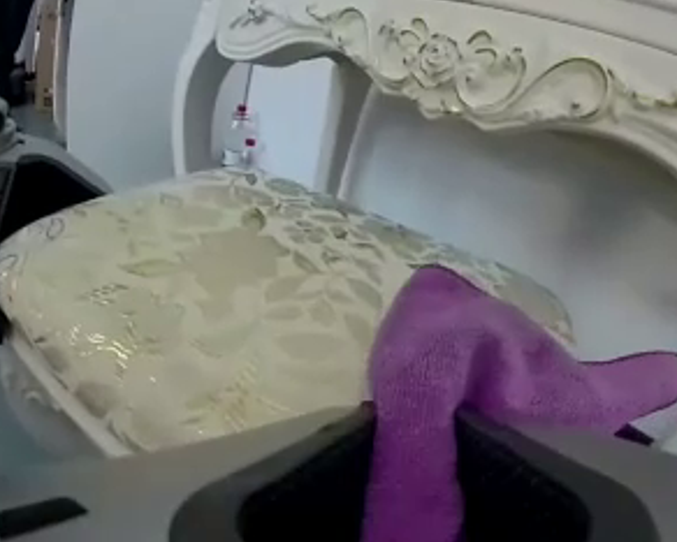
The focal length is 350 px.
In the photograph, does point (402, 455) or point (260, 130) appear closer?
point (402, 455)

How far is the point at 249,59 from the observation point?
1.229ft

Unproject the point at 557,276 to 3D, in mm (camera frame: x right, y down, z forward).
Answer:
(411, 18, 579)

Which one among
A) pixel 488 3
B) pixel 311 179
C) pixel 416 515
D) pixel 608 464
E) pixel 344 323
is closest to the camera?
pixel 608 464

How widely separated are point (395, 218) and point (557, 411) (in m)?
0.760

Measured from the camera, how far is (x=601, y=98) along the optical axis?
0.148 m

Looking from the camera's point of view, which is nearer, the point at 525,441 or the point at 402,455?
the point at 525,441

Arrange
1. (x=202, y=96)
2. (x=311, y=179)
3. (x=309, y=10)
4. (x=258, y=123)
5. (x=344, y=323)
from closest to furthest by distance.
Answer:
(x=344, y=323), (x=309, y=10), (x=202, y=96), (x=311, y=179), (x=258, y=123)

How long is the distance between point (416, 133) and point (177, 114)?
480 mm

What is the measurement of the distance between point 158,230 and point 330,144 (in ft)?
2.188

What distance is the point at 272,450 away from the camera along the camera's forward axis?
81 mm

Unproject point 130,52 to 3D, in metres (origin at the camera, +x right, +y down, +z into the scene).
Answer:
(-0.646, -0.620, 0.887)

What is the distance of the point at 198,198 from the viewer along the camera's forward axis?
0.805 ft

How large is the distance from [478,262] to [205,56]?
51.3cm

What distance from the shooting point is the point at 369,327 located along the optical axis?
16.4 cm

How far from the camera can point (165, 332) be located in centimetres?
14.1

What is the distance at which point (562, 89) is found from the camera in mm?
164

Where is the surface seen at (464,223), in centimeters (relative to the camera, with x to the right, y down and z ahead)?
(26.5, -9.9, 69.9)

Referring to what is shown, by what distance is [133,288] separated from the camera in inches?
6.17

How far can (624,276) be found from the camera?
48.4 cm

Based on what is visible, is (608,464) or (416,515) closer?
(608,464)

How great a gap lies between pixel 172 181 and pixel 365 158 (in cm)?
65.4

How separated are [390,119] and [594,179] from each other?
0.469 meters
